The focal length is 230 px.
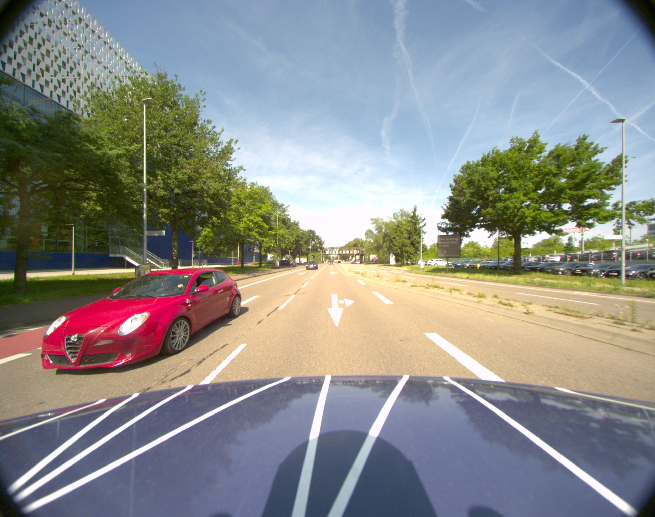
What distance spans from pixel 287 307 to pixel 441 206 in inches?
968

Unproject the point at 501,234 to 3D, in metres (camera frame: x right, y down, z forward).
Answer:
(18.61, -2.91, 24.76)

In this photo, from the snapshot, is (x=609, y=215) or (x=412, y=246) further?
(x=412, y=246)

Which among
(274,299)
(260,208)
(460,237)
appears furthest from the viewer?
(260,208)

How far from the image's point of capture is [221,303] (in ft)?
18.7

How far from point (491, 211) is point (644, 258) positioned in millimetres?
25062

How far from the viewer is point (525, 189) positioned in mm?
19709

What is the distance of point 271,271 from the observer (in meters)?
31.8

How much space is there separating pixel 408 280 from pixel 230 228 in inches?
971

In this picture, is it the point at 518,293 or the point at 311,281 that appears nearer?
the point at 518,293

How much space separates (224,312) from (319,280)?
13.0 meters

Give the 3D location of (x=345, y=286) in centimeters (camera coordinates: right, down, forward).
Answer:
(103, 154, 1405)

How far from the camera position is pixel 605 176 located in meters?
19.6

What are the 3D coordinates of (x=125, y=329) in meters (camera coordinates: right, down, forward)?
(-3.04, 1.02, 3.44)

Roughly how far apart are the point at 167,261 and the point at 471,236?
46.4m

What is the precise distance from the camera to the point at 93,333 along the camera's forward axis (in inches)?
130

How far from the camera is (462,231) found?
91.2 feet

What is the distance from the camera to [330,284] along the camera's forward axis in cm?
1564

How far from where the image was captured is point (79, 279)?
16935 mm

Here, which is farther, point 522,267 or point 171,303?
point 522,267

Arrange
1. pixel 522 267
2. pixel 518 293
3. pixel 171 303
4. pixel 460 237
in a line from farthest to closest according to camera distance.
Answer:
pixel 460 237 → pixel 522 267 → pixel 518 293 → pixel 171 303

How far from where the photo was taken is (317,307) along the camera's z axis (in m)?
8.08

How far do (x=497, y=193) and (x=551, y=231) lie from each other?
554 cm
